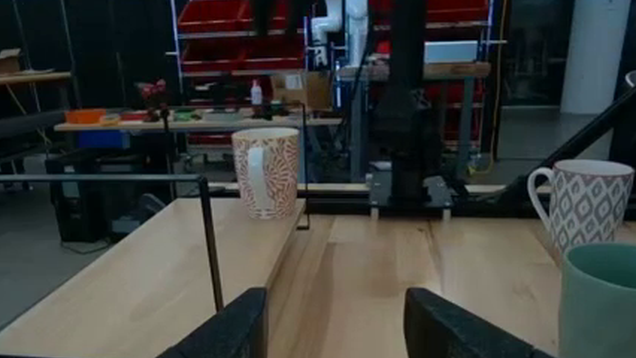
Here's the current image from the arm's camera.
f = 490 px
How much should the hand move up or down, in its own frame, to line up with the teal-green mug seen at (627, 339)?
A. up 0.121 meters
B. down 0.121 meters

B

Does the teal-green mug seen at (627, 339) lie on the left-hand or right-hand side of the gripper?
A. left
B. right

B

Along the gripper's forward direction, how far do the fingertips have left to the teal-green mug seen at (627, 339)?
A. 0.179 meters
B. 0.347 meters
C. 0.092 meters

A

